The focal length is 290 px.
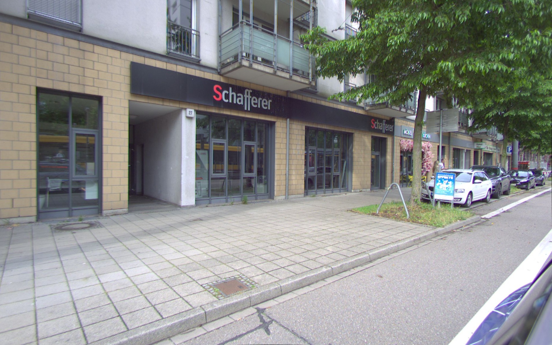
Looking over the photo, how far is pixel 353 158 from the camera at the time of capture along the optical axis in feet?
47.7

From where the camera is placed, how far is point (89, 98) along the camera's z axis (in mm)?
7376

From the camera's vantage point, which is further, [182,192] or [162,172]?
[162,172]

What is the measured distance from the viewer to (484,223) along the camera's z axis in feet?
26.2

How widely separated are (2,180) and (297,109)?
9.05m

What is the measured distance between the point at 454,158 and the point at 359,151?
49.9 ft

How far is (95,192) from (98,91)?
8.48 feet

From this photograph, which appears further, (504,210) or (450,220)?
(504,210)

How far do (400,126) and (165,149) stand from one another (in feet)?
46.4

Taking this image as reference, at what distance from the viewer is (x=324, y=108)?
1249 centimetres

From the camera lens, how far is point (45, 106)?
8800mm

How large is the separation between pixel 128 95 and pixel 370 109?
11.8 m

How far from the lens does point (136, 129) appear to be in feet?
40.8

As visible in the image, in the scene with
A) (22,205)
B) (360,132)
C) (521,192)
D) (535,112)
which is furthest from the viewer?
(521,192)

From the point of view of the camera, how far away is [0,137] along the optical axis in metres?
6.05

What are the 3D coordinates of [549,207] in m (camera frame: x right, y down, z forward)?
(10.99, 1.45, 11.30)

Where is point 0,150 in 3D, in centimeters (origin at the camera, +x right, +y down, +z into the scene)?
(-577, -38, 605)

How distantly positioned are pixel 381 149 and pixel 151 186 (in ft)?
41.9

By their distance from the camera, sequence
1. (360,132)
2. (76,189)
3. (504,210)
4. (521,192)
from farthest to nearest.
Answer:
(521,192) > (360,132) > (504,210) > (76,189)

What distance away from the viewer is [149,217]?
720 centimetres

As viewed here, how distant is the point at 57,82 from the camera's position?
664 centimetres

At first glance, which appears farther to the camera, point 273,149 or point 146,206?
point 273,149

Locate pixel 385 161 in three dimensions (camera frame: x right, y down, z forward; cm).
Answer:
(674, -43, 1691)
